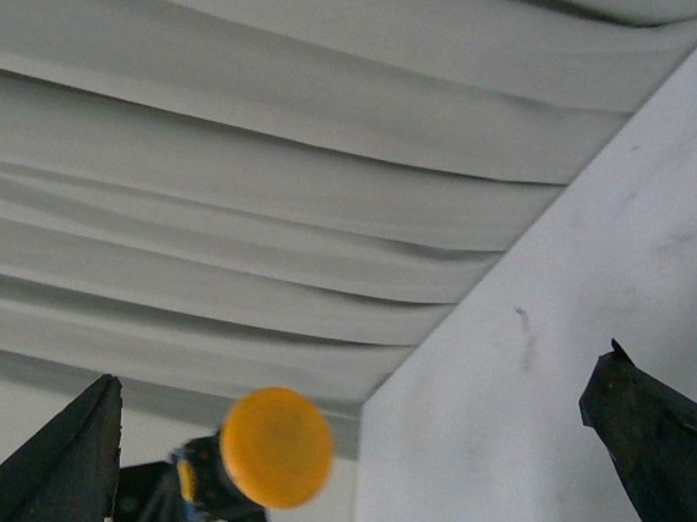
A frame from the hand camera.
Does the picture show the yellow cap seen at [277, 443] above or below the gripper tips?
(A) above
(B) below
(B)

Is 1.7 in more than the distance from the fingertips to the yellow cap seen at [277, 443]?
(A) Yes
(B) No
(B)

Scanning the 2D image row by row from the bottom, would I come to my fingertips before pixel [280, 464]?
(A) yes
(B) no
(B)

